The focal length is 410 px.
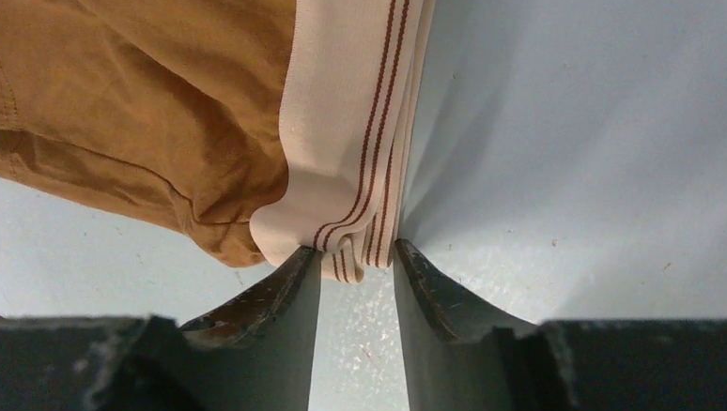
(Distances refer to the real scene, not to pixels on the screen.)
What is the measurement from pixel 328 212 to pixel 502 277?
0.07 meters

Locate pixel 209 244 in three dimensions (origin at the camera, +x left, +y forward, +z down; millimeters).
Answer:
(64, 168, 16)

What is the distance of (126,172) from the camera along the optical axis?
18.1 centimetres

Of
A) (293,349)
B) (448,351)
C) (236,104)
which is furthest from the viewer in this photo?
(236,104)

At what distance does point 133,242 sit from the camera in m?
0.22

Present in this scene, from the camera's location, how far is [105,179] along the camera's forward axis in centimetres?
18.6

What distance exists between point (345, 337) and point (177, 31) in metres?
0.14

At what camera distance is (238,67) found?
0.452ft

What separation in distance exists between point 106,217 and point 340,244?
0.491ft

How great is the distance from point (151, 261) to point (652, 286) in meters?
0.23

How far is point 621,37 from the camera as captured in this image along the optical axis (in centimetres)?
9.9

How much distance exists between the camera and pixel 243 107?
0.14 metres

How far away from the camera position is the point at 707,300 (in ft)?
0.40

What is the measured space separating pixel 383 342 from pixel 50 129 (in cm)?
18.4

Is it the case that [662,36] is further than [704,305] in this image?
No

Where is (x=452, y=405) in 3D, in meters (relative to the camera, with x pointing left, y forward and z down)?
(-0.014, 0.066, 0.033)

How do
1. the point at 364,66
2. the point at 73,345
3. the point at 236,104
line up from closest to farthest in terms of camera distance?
the point at 73,345 < the point at 364,66 < the point at 236,104

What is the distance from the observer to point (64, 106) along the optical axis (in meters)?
0.18

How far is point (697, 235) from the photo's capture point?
11.3cm

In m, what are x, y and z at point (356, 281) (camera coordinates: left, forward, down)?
(0.003, 0.159, 0.030)

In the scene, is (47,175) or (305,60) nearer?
(305,60)

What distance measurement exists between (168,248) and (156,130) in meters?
0.07

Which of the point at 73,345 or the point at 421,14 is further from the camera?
the point at 421,14
